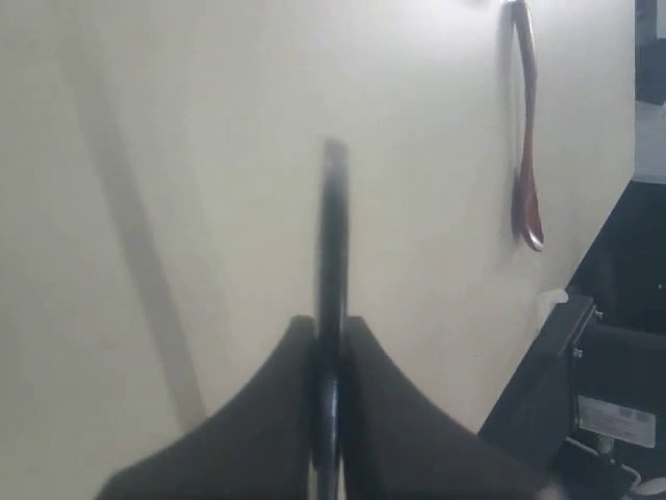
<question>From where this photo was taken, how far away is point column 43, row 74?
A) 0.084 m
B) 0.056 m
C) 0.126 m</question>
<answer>C) 0.126 m</answer>
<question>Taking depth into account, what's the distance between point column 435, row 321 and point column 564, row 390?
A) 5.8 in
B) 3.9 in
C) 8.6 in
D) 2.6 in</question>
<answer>C) 8.6 in</answer>
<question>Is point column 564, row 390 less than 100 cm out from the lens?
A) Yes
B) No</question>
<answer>A) Yes</answer>
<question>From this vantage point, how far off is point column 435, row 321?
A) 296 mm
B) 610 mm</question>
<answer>A) 296 mm</answer>
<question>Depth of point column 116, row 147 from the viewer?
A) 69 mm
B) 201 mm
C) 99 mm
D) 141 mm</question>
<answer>D) 141 mm</answer>
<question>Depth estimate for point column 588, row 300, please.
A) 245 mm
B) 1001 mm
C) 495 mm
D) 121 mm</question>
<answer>C) 495 mm</answer>
